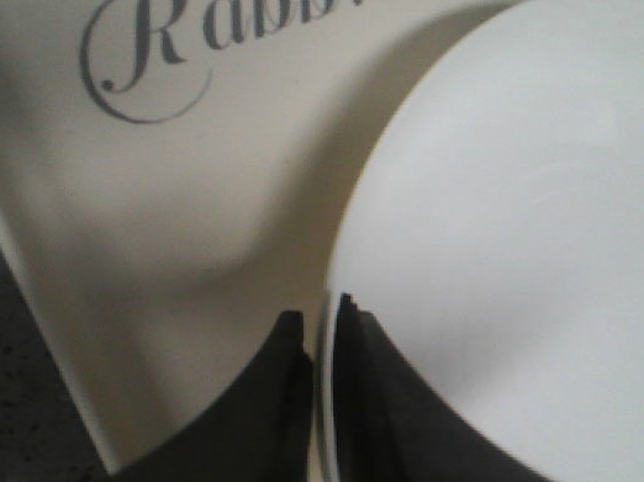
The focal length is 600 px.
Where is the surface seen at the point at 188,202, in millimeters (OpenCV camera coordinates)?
(-32, -9, 143)

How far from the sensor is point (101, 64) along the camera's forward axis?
0.139 meters

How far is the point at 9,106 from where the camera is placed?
131 mm

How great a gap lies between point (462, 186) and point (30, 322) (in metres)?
0.111

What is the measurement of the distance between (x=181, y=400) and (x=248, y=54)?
0.275 feet

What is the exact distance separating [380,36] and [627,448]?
141 mm

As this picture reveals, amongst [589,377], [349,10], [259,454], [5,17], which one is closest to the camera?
[259,454]

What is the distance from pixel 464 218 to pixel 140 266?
86 mm

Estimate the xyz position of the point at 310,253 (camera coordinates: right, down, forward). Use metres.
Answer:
(-0.003, 0.003, 0.151)

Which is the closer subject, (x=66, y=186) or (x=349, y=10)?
(x=66, y=186)

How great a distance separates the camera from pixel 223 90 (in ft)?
0.481

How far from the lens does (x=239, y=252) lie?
0.146 m

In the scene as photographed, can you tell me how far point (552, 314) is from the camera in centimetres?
17.6

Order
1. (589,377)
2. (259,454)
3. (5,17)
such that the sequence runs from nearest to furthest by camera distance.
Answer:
1. (259,454)
2. (5,17)
3. (589,377)

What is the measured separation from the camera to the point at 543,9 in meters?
0.163

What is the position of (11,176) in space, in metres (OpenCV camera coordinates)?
(-0.065, -0.014, 0.129)

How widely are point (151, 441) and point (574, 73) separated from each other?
0.151 meters

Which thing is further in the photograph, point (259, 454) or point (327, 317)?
point (327, 317)

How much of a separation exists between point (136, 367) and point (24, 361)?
23 millimetres

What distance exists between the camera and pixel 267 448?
0.070m

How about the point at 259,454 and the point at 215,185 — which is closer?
the point at 259,454

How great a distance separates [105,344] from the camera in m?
0.136

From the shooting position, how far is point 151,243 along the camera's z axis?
14.0 centimetres
